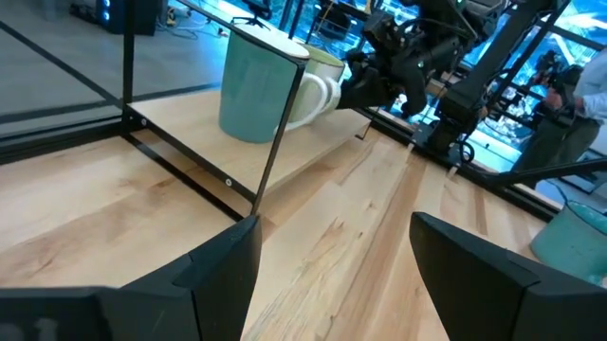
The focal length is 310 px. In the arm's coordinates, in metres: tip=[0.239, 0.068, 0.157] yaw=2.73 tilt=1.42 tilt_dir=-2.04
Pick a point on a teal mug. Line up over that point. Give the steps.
Teal mug: pixel (260, 72)
Where the gripper would land: below the image
Gap right in the image: about -0.059 m
Gap up in the image: about 0.252 m
Image right, in the arm's axes = (cos(yaw), sin(yaw)) = (cos(2.73), sin(2.73)) = (-0.916, 0.400)
Image up, in the arm's axes = (-sin(yaw), cos(yaw)) = (-0.400, -0.916)
Move = gap right * image right + gap up * image up = -0.059 * (-0.916, 0.400) + 0.252 * (-0.400, -0.916) = (-0.047, -0.254) m
Target = tip + move = (0.239, 0.068) + (-0.047, -0.254) = (0.192, -0.186) m
Distance to move = sqrt((-0.047)^2 + (-0.254)^2) = 0.258 m
Lined up already (within 0.02 m)? 0.258 >= 0.02, so no
